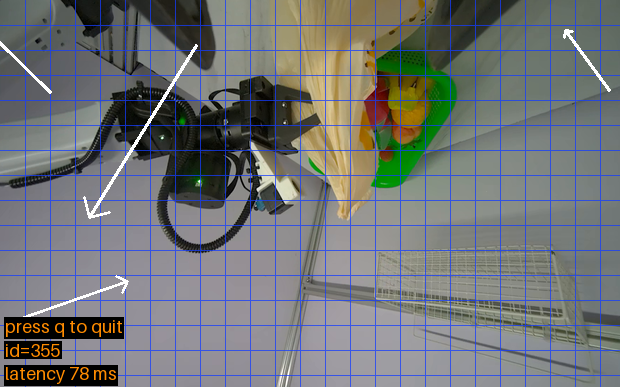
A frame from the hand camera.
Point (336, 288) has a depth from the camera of 73.1 cm.
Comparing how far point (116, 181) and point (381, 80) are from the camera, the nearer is point (381, 80).
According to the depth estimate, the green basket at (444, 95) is 39.5 cm from the camera.
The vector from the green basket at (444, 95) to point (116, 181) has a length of 76.3 cm.
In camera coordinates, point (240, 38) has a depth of 50.1 cm.
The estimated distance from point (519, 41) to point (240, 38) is 50.9 cm.
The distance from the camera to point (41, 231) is 53.4 cm.
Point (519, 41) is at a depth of 37.4 cm.
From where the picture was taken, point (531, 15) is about 34.2 cm away.
